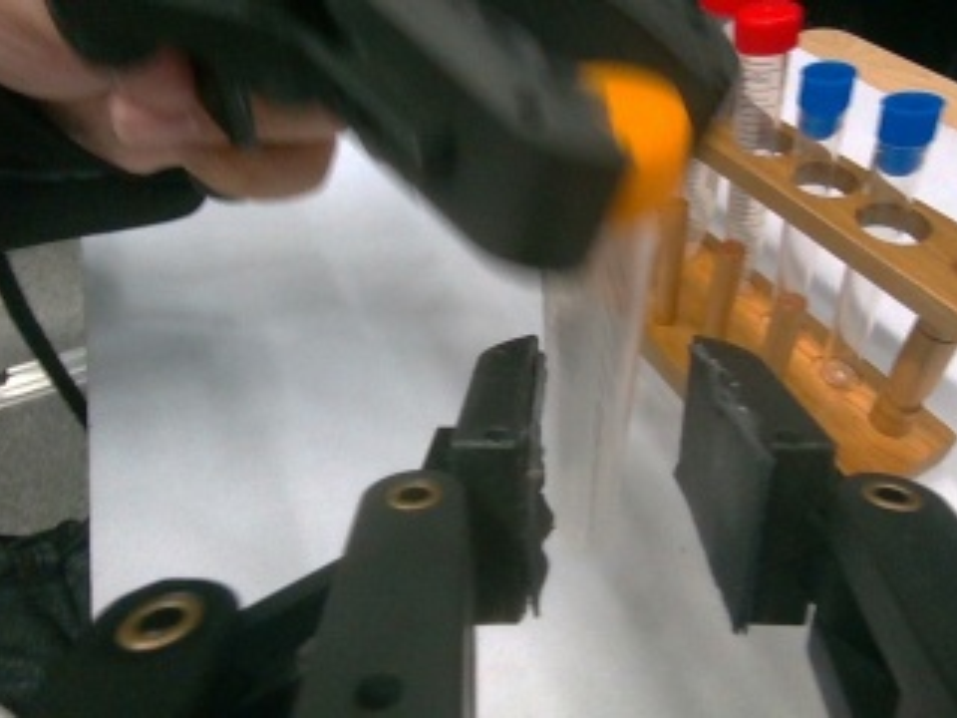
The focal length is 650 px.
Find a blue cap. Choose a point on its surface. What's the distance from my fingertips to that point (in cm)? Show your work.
Where the fingertips would meet: pixel (600, 396), depth ~ 11.2 cm
Blue cap: pixel (826, 76), depth ~ 19.6 cm
Forward = object depth - fingertip depth = 19.6 - 11.2 = 8.4 cm
Right of the fingertips ~ 7.5 cm
Down from the fingertips ~ -9.2 cm
Distance = sqrt(forward**2 + right**2 + down**2) = sqrt(8.4**2 + 7.5**2 + (-9.2)**2) = 14.5 cm
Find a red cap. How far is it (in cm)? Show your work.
Position in the image: (782, 31)
Edges: (737, 28), (799, 28)
Size in pixels = 799 - 737 = 62 px
Real size ~ 1.9 cm
Distance from the camera = focal length * real size / size in pixels = 650 * 1.9 / 62 = 19.9 cm
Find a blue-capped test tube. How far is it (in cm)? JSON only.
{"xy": [907, 109], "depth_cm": 18.1}
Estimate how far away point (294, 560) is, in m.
0.224
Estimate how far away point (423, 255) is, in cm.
33.8
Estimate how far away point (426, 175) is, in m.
0.081
